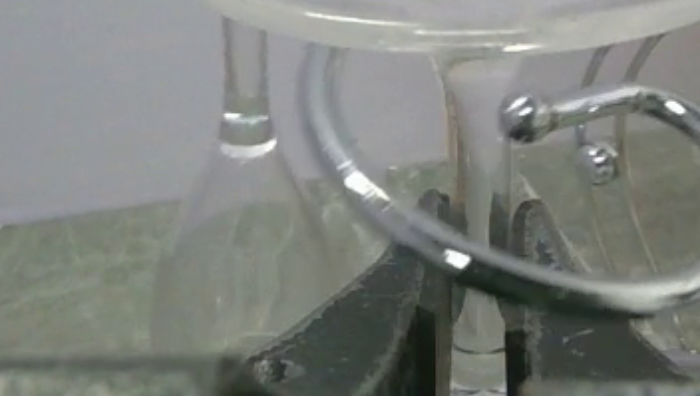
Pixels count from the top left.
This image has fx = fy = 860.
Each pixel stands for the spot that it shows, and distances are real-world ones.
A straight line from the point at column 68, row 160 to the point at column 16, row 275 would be 70 mm long.
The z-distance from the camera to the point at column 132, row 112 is 533 mm.
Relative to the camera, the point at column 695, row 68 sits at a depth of 574 mm.
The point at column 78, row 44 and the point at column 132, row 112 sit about 51 mm from each other.
